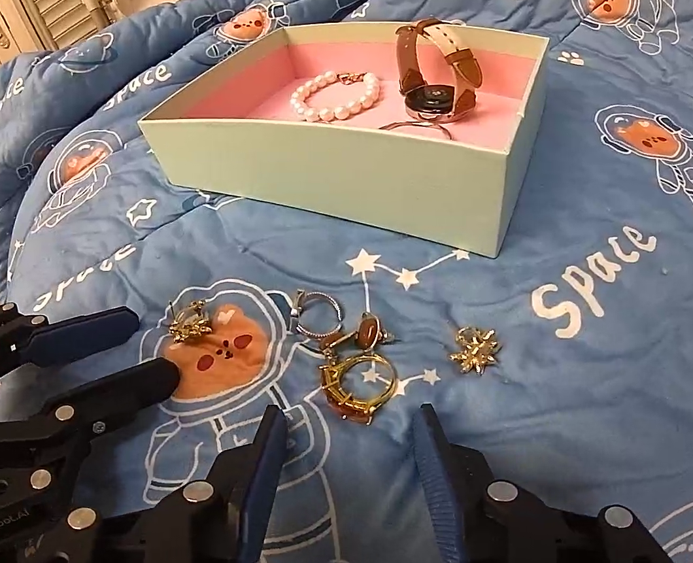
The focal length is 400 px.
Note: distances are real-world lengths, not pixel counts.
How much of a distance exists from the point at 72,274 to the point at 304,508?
0.189 m

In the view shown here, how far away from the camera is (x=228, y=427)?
126 millimetres

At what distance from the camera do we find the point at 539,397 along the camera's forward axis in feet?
0.376

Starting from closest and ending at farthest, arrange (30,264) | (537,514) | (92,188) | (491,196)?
(537,514)
(491,196)
(30,264)
(92,188)

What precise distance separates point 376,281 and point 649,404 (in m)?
0.112

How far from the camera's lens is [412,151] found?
133 mm

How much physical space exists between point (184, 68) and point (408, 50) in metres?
0.213

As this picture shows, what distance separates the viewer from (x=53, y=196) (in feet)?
0.836

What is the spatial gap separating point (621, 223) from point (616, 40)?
22.5 cm

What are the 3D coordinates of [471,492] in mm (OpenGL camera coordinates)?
(27, -44, -75)

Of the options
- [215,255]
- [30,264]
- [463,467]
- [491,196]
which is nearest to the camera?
[463,467]

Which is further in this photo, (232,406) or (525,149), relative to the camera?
(525,149)

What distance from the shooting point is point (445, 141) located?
0.124 m

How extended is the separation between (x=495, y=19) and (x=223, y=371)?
343mm

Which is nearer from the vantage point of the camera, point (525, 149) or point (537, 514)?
point (537, 514)

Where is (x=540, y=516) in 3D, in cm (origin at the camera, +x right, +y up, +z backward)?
(3.9, -4.5, -6.3)

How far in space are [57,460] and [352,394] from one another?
0.099 meters

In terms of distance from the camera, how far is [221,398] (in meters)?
0.134

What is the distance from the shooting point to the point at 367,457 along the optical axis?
0.371 ft

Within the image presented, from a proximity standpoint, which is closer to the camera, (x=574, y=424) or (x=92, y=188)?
(x=574, y=424)

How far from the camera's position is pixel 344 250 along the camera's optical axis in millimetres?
169

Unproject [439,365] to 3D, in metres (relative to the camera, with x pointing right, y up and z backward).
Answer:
(0.031, -0.028, -0.130)

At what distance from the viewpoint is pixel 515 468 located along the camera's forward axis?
0.102m
